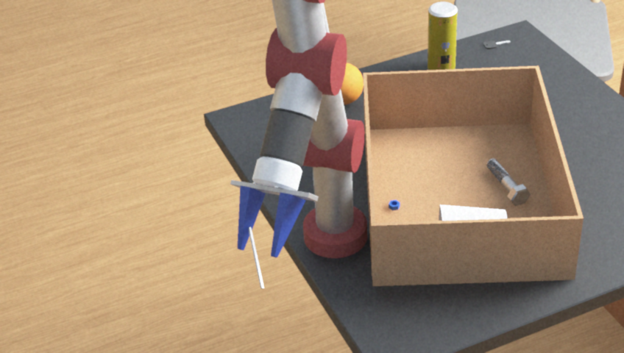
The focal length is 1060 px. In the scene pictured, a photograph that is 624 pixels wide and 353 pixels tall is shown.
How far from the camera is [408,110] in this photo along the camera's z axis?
1.865 meters

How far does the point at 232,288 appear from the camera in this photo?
9.528 ft

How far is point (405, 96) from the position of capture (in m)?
1.847

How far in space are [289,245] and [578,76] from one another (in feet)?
2.282

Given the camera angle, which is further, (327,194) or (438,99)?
(438,99)

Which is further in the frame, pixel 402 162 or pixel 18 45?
pixel 18 45

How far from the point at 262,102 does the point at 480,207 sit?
1.615 ft

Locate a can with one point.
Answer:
[441,36]

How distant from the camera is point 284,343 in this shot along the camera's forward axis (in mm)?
2734

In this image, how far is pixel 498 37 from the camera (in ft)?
6.956

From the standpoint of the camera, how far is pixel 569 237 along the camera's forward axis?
1.521m

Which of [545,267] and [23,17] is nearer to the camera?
[545,267]

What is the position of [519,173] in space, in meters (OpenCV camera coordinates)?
(0.346, -0.006, 1.773)

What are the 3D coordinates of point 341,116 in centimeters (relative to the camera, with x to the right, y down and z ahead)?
(4.2, -8.4, 148.1)

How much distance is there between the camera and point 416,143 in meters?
1.853

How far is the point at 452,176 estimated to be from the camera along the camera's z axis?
69.85 inches

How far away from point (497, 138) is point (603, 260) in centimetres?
33.7

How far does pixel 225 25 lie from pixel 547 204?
2503mm
